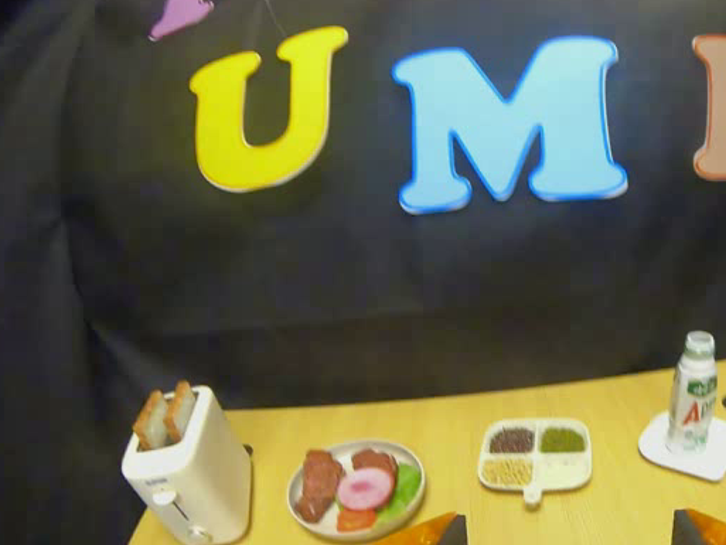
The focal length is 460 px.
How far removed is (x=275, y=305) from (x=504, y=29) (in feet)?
2.104

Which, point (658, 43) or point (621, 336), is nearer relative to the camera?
point (658, 43)

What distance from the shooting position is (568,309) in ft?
2.363

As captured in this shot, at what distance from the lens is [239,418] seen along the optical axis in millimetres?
903

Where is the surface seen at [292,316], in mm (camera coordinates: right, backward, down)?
(-131, -840, 84)

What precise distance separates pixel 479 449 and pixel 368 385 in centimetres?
27.7

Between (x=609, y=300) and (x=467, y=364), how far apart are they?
28.1 cm

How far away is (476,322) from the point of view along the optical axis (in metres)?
0.765

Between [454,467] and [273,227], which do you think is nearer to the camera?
[454,467]

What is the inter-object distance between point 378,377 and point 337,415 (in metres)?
0.116

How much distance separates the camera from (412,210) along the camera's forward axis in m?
0.734

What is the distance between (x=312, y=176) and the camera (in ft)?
2.494

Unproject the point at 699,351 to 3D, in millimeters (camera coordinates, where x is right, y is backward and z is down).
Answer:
(398, -441, 105)

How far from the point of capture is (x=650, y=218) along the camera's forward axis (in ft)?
2.113

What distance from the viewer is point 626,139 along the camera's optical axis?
622 millimetres

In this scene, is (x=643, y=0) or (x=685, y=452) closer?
(x=685, y=452)

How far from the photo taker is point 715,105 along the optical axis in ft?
1.842

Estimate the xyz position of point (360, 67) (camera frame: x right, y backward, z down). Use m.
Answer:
(-0.043, -0.695, -0.373)

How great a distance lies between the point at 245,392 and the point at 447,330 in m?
0.453

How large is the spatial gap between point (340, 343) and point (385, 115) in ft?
1.456

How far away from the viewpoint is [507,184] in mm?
685
